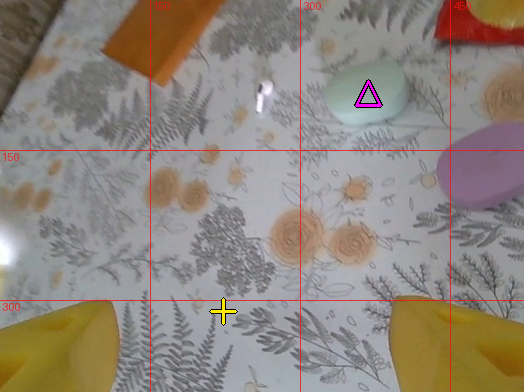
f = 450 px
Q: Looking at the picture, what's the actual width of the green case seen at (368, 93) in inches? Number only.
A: 2.3
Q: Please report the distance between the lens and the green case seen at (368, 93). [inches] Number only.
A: 12.3
